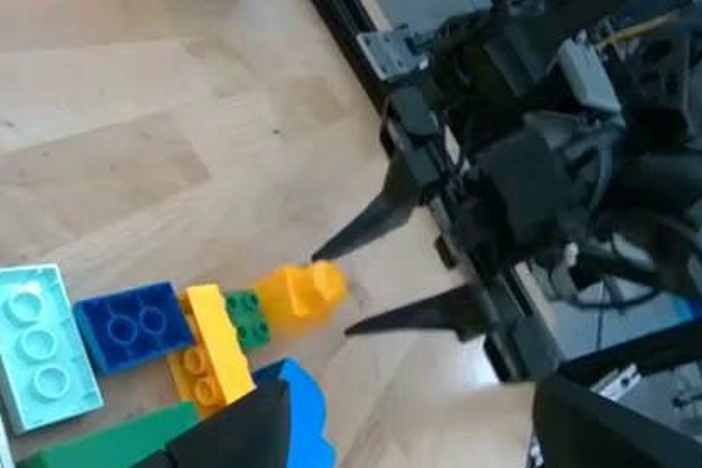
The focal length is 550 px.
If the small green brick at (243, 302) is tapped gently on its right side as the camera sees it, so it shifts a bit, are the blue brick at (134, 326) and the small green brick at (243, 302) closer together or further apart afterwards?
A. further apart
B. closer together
B.
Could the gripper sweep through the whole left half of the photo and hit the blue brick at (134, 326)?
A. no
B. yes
B.
